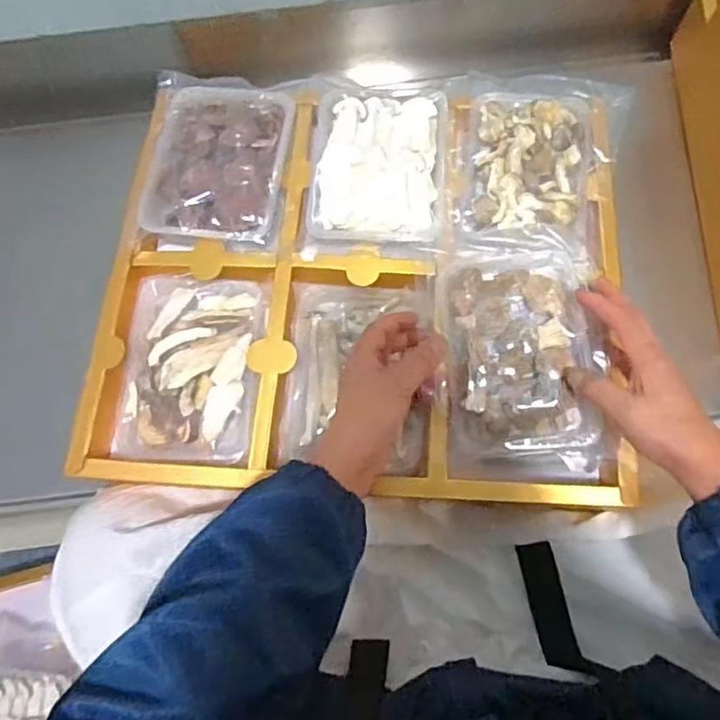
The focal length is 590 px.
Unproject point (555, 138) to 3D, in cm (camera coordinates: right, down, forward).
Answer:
(18.3, -20.7, 52.0)

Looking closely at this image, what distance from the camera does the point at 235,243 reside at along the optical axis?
1.755ft

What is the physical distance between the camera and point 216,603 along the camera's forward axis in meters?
0.357

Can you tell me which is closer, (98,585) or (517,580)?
(98,585)

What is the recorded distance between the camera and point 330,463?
0.394m

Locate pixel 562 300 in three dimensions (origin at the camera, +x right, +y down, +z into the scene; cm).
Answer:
(16.5, -4.9, 46.1)

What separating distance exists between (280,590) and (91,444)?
9.16 inches

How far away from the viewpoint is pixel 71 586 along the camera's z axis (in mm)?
487

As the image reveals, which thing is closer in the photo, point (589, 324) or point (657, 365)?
point (657, 365)

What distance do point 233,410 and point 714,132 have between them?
532mm

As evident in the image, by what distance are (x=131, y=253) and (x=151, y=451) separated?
0.584 feet

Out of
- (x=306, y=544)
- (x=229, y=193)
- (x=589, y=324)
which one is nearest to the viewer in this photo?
(x=306, y=544)

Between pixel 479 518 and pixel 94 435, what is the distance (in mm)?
337

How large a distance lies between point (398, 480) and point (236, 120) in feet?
1.211

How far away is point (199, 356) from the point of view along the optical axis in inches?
20.54

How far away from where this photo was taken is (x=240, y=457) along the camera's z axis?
1.674ft

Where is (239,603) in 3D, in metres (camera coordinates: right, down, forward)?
(-0.067, 0.137, 0.355)

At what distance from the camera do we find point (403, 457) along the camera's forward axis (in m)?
0.495

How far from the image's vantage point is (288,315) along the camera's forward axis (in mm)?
523

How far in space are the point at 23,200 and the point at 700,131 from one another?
862 millimetres

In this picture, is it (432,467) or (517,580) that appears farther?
(517,580)

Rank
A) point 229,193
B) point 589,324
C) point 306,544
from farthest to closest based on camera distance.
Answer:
point 229,193, point 589,324, point 306,544

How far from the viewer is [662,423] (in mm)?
375
